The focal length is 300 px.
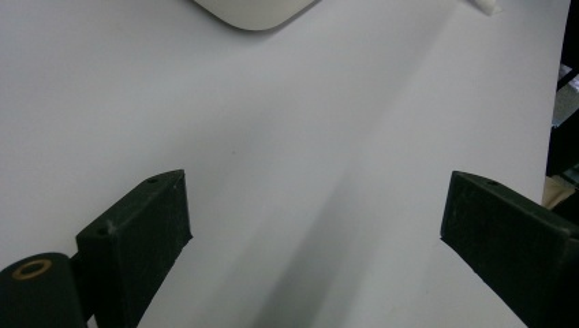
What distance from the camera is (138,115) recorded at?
6.26 inches

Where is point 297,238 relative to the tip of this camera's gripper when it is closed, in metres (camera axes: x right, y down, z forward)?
(-0.006, 0.030, 0.036)

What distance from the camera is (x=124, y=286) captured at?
0.206ft

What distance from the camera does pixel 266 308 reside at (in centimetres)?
13.3

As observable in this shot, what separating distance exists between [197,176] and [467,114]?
0.642 feet

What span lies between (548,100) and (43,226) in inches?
14.01

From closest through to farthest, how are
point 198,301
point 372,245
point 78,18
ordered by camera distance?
1. point 198,301
2. point 372,245
3. point 78,18

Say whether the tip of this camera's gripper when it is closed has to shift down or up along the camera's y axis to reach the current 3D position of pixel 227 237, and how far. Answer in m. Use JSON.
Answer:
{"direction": "down", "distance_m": 0.027}

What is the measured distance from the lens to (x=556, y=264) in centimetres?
6.3

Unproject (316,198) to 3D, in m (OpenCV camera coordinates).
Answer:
(0.014, 0.019, 0.162)

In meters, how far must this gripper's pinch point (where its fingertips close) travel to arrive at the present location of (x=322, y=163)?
0.060

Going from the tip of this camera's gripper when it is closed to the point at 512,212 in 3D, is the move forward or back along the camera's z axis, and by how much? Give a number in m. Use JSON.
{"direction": "back", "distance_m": 0.040}

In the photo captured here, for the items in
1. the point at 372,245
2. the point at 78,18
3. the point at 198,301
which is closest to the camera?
the point at 198,301

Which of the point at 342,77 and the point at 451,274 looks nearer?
the point at 451,274

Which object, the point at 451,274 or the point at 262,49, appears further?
the point at 262,49

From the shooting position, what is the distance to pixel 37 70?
6.20 inches

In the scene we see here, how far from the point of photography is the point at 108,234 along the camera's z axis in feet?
0.198

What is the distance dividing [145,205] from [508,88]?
28.6 cm

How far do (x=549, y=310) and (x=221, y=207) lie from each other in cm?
12.4

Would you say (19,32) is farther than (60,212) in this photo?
Yes

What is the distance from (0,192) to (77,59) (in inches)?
3.16

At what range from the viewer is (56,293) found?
5.2 centimetres

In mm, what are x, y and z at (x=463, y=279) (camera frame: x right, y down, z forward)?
(95, 63, 161)

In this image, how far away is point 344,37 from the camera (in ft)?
0.734

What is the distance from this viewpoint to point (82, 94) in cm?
15.7

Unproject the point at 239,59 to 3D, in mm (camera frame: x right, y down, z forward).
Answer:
(-32, -68, 192)

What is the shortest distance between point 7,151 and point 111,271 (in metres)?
0.124
